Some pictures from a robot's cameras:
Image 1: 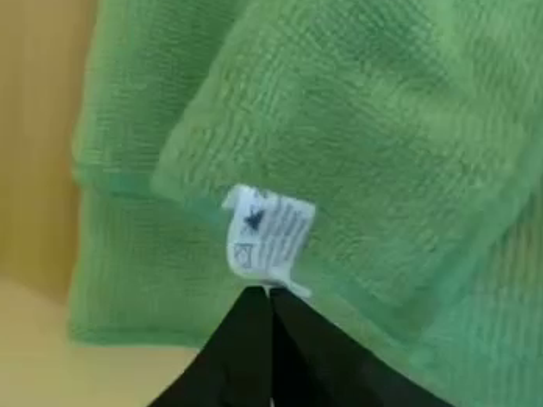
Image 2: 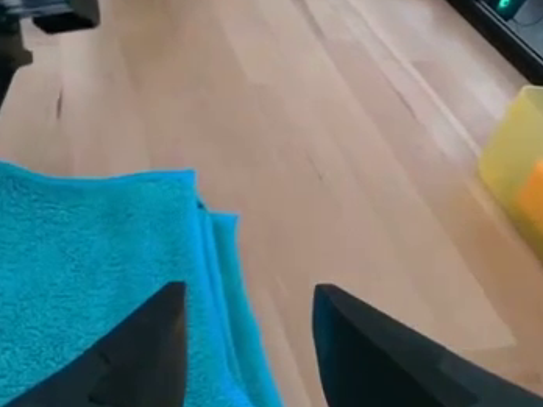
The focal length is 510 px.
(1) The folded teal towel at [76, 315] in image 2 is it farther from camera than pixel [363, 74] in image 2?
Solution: No
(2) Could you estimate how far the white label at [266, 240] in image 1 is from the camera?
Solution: 4.2 inches
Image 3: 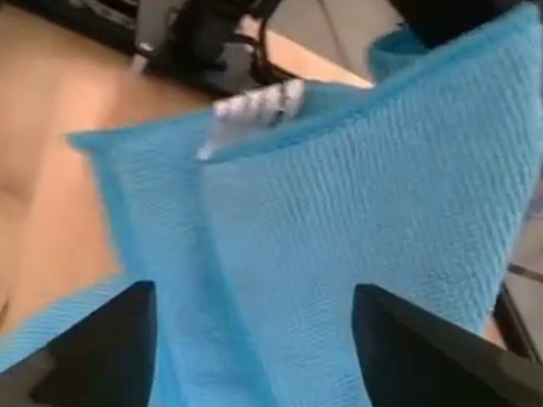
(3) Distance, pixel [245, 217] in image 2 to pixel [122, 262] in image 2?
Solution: 3.5 inches
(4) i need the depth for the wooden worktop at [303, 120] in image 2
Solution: 15.5 inches
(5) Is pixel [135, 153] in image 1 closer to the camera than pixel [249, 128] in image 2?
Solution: Yes
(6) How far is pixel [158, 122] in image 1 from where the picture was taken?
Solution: 4.5 inches
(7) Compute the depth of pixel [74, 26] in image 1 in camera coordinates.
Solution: 5.1 inches
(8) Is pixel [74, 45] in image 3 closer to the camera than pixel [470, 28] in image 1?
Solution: No
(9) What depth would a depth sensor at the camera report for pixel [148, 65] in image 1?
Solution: 4.4 inches
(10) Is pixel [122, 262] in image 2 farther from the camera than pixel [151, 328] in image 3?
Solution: Yes
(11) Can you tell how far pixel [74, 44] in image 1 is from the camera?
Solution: 5.1 inches
